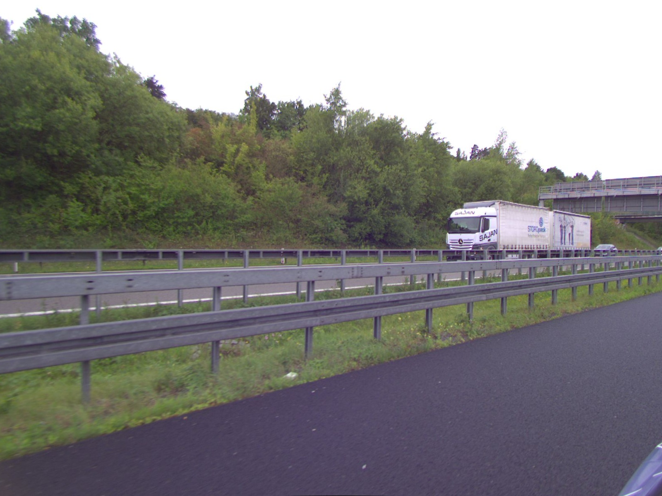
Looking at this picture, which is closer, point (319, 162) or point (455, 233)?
point (455, 233)

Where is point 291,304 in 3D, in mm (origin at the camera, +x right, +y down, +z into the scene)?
(-830, 1160, 8772)

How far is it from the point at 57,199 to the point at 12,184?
350 cm

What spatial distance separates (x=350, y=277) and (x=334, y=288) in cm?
433

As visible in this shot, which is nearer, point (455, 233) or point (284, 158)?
point (455, 233)

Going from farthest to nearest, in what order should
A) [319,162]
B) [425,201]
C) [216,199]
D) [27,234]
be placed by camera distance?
[425,201], [319,162], [216,199], [27,234]

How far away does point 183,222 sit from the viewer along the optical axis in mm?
25976

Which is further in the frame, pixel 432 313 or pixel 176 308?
pixel 432 313

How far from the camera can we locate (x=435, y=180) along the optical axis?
44.9m

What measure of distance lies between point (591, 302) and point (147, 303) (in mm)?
10666

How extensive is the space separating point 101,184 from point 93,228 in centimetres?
240

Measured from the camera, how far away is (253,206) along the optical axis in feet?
94.1

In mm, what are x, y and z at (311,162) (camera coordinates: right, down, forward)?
(-1860, -7890, 39137)

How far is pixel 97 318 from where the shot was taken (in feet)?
22.4

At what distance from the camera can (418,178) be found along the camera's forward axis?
124ft

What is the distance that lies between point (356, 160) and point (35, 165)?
891 inches

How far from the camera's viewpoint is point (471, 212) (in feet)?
83.2

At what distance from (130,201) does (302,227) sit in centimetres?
1262

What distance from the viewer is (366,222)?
3419 cm

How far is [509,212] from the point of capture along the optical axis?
26.5 metres

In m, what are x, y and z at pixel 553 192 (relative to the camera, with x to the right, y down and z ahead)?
(27.04, -6.51, 49.24)

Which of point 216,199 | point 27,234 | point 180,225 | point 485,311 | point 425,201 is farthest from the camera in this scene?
point 425,201

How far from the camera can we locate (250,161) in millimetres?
35061
